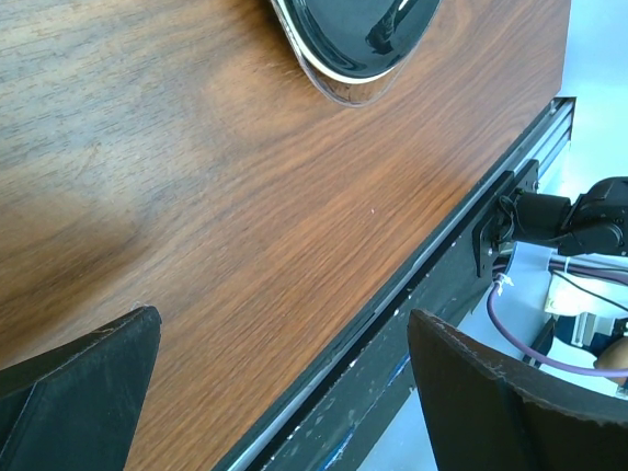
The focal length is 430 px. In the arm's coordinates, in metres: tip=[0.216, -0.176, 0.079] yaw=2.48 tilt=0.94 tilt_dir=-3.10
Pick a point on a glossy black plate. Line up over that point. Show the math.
Glossy black plate: pixel (358, 25)
Going straight down, the gripper lands at: (172, 267)
Gap right in the picture ≈ 0.105 m
Gap up in the picture ≈ 0.113 m
Picture right, in the arm's axes = (cos(yaw), sin(yaw)) = (cos(2.48), sin(2.48)) = (-0.789, 0.614)
Picture up, in the arm's axes = (-sin(yaw), cos(yaw)) = (-0.614, -0.789)
Move = gap right × picture right + gap up × picture up = 0.105 × (-0.789, 0.614) + 0.113 × (-0.614, -0.789) = (-0.152, -0.025) m
New position = tip + move = (0.216, -0.176) + (-0.152, -0.025) = (0.064, -0.201) m
Length of the move = √((-0.152)² + (-0.025)²) = 0.154 m
Already lined up (within 0.02 m)? 0.154 ≥ 0.02, so no
